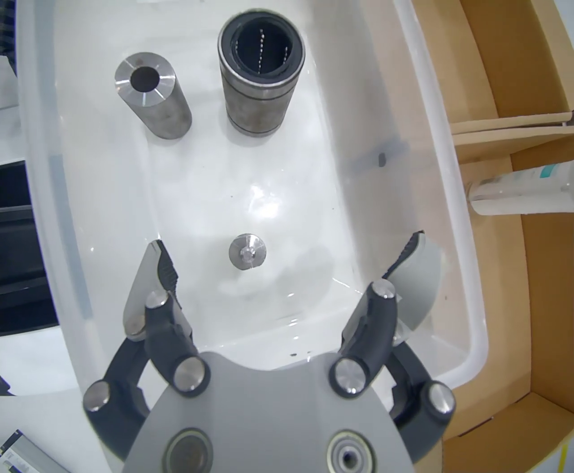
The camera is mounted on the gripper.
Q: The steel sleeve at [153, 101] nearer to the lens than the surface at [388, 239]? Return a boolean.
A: True
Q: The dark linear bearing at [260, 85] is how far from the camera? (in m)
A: About 0.121m.
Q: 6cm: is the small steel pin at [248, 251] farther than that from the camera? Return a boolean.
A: True
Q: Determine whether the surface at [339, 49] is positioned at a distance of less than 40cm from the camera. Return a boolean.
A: True
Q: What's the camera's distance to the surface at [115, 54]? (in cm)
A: About 17.3cm.
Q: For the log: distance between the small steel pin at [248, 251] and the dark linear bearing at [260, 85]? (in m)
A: About 0.100m.
